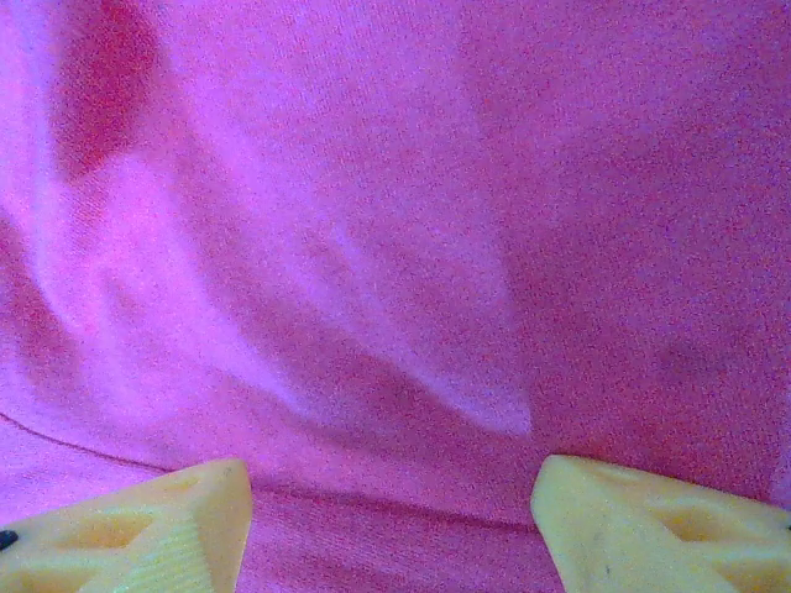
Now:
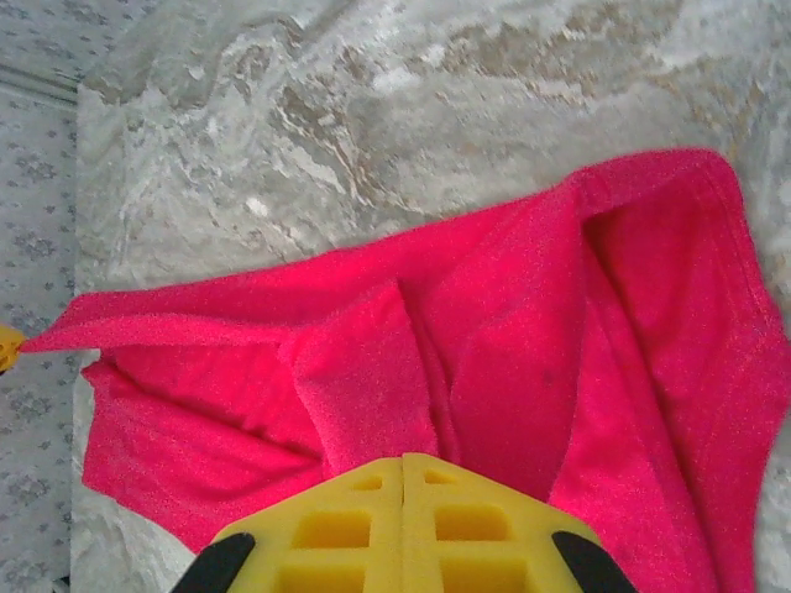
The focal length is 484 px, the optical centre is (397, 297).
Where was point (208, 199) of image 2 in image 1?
out of view
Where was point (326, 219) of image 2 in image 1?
out of view
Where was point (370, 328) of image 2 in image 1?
out of view
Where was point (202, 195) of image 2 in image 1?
out of view
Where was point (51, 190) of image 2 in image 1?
out of view
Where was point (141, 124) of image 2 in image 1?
out of view
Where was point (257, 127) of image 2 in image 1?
out of view
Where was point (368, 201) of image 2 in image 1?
out of view
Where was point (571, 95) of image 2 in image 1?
out of view
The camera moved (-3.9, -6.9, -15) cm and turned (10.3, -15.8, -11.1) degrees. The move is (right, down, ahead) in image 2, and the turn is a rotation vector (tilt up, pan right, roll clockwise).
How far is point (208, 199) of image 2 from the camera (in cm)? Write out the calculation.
In image 1: out of view, so can't triangulate
Depth ≈ 44.1 cm
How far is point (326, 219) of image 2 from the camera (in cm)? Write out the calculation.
In image 1: out of view, so can't triangulate
Depth ≈ 33.9 cm
